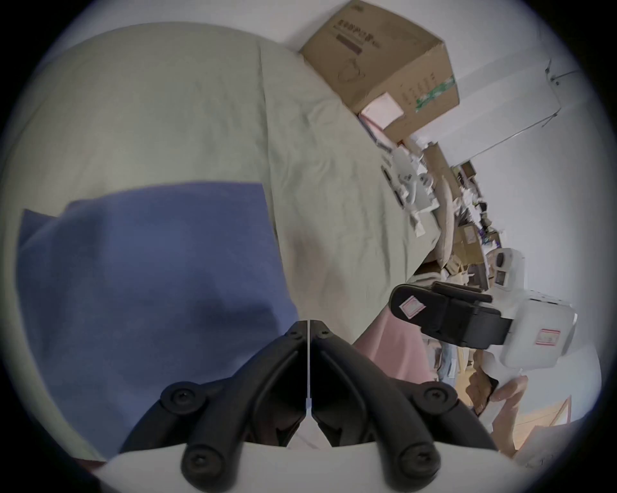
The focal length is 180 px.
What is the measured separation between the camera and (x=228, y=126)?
193 mm

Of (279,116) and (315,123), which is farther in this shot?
(315,123)

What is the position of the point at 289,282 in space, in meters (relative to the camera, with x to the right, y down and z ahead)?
(-0.020, 0.036, 0.186)

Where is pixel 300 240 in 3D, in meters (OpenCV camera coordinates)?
(-0.010, -0.008, 0.213)

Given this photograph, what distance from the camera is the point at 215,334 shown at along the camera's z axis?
4.67 inches

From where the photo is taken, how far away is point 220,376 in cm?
10.9

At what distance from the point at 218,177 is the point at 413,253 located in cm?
47.2

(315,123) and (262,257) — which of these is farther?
(315,123)

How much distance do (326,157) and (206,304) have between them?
0.993 feet

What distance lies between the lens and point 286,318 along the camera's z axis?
16.4 cm

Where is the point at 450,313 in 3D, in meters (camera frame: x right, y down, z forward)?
(0.126, 0.059, 0.125)

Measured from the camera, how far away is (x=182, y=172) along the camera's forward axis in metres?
0.14

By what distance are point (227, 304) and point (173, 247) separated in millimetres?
64

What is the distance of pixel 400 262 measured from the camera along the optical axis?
0.37 m

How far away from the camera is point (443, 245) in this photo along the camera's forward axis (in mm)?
834

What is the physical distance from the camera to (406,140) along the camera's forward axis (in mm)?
916

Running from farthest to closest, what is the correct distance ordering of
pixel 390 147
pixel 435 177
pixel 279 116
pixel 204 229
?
pixel 435 177, pixel 390 147, pixel 279 116, pixel 204 229

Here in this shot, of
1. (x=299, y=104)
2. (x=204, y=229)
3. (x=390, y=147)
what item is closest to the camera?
(x=204, y=229)

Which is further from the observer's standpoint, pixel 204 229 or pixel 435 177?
pixel 435 177

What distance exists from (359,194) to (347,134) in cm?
21.6

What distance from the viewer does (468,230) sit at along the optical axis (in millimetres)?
1085

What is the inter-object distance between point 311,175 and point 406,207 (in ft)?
1.32

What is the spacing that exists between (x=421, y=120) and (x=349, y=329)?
3.543 feet
